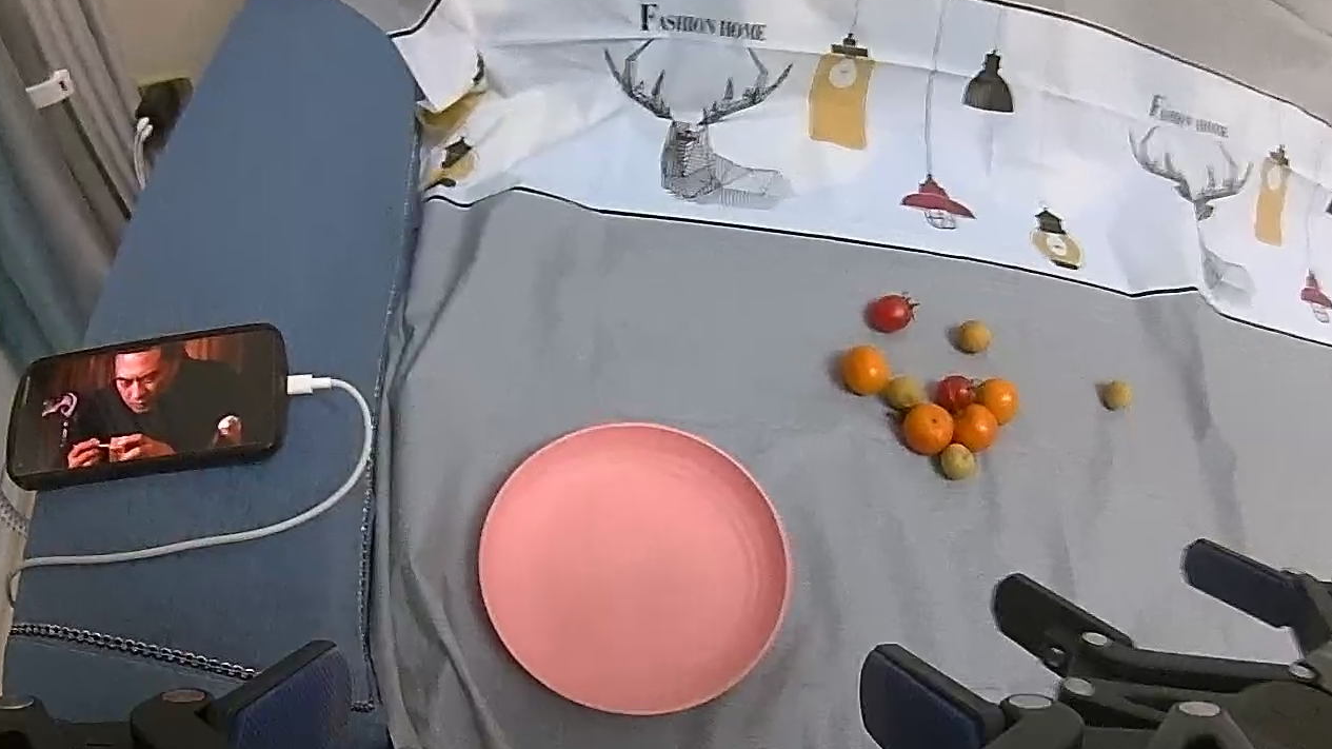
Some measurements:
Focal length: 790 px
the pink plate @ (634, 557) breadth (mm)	200
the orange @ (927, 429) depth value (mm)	558
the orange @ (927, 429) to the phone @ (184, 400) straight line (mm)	497
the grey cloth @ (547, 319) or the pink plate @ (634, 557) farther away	grey cloth
